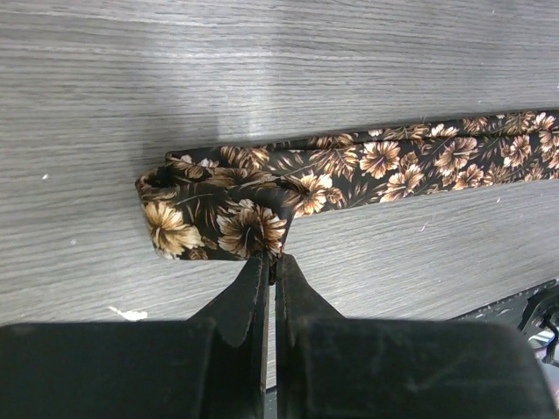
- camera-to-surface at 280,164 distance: 6.7 inches
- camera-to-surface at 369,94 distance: 7.3 inches
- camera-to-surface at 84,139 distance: 5.4 inches
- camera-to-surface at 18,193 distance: 5.3 inches
